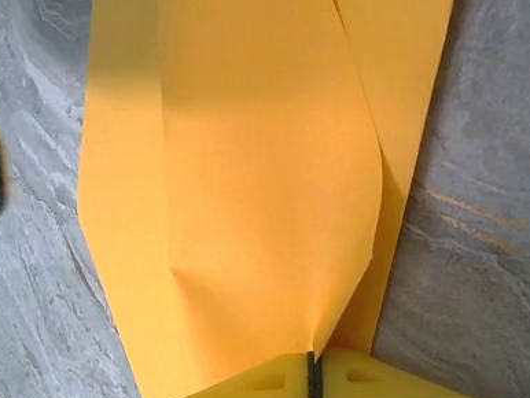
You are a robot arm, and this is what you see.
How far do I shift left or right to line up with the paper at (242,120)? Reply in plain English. Looks like 1.3 cm to the left.
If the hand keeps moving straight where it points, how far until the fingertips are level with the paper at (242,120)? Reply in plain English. Close to 2.2 cm.
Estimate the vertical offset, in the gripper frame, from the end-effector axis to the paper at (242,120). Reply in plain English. A correction of 4.0 cm up.
